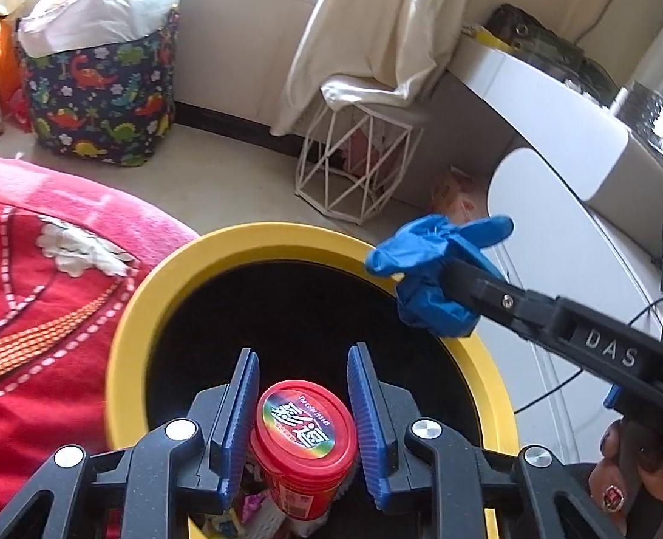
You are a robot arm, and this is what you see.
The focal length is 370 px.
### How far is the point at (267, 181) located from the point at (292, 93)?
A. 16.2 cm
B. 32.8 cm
B

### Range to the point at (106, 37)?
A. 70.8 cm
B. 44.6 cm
A

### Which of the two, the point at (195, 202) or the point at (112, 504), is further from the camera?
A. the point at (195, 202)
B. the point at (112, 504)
A

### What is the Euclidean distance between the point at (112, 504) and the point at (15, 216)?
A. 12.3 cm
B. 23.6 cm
B

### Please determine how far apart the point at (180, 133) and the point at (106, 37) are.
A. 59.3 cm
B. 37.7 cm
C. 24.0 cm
A

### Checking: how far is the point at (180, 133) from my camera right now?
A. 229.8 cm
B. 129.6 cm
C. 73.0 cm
B

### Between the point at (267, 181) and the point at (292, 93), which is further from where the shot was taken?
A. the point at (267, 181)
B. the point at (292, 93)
A

